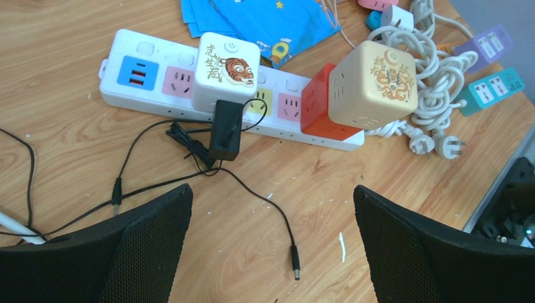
Side of the gripper the blue cloth at <286, 25> is on (as seen in the image): right
On the horizontal axis of the image, the white power strip is positioned relative to the gripper on the left.
The correct sideways move for the gripper to avoid the tiger cube at <225, 79> is to the right.
the tiger cube at <225, 79> is the destination; in depth from the camera, the blue cloth at <286, 25> goes closer
The tiger cube at <225, 79> is the target; the vertical direction the blue cloth at <286, 25> needs to travel in the image is down.
